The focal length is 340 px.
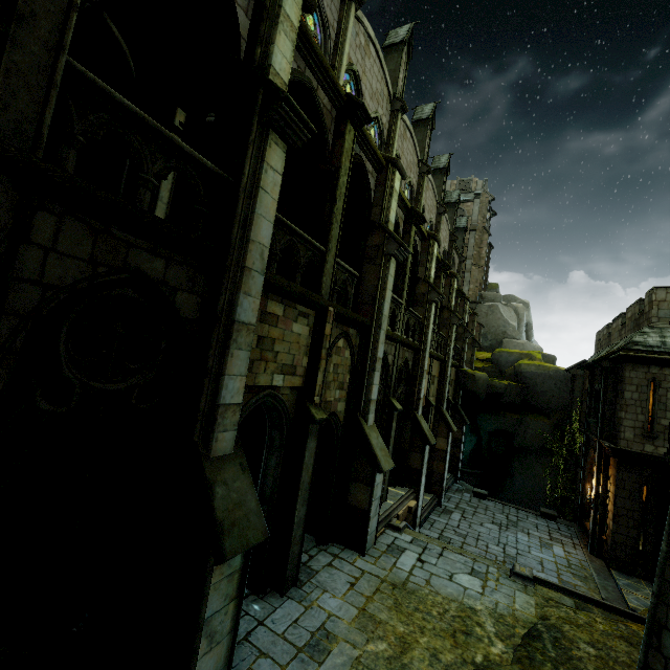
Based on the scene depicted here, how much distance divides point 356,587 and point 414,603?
1367 mm

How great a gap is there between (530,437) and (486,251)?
79.1 ft

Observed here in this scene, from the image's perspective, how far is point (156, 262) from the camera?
457 centimetres

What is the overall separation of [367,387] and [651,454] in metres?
13.8

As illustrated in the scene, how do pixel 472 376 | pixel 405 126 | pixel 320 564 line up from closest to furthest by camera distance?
pixel 320 564
pixel 405 126
pixel 472 376

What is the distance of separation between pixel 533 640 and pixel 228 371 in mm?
8591

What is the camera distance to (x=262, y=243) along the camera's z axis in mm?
5664

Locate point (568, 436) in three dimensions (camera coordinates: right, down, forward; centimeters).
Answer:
(1668, 720, 2388)

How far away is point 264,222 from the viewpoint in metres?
5.66

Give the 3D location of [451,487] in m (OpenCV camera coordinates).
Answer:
(8.31, 10.84, 23.84)

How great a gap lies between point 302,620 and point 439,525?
1269 cm

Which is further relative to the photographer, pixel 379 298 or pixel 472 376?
pixel 472 376

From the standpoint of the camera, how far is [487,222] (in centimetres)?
4372

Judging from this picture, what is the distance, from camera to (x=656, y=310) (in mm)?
16266

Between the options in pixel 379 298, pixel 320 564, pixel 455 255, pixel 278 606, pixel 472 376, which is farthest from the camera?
pixel 455 255

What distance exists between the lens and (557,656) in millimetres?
6754

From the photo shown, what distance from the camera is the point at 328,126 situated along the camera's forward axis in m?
8.52

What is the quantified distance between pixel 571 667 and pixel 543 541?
13.0 m

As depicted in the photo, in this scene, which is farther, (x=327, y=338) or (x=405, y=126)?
(x=405, y=126)

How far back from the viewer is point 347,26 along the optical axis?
1323 centimetres

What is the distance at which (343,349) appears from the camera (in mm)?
9695

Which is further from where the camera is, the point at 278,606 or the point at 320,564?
the point at 320,564

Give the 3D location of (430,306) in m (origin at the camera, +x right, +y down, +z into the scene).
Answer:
(4.55, -1.37, 15.91)
